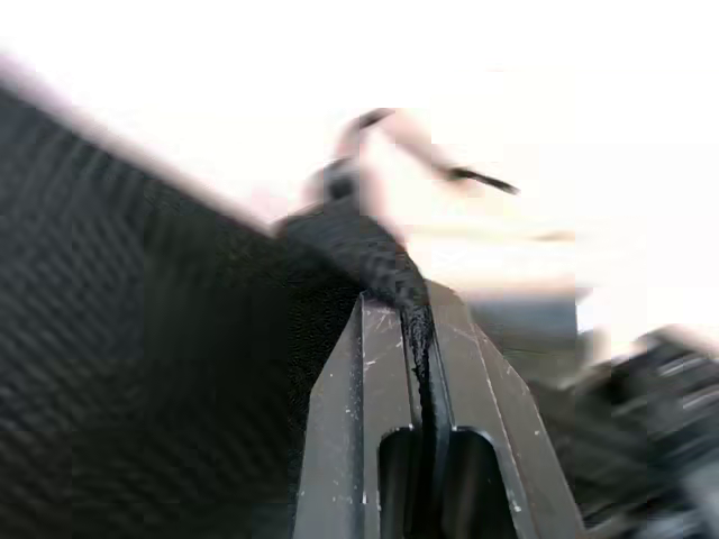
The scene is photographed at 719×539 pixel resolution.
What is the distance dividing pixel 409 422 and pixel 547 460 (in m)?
0.018

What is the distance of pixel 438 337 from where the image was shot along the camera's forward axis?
6.9 cm

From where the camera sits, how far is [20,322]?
2.71 inches

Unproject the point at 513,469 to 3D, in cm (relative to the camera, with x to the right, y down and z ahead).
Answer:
(1.9, 2.5, 5.4)

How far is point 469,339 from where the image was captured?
69 mm

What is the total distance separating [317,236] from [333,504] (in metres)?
0.050

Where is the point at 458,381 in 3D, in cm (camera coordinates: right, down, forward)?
(1.4, 1.6, 6.3)

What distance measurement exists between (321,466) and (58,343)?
0.158ft

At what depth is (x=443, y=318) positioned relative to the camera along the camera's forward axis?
0.234 feet

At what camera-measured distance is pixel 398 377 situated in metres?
0.062

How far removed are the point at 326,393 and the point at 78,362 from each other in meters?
0.042

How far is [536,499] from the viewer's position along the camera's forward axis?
0.170 ft

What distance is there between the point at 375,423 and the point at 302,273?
0.042 metres

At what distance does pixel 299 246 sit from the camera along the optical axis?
3.50 inches

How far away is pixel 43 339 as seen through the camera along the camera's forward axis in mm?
69

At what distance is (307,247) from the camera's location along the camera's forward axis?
87 millimetres

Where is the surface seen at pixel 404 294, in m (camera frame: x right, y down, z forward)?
(0.007, 0.004, 0.073)
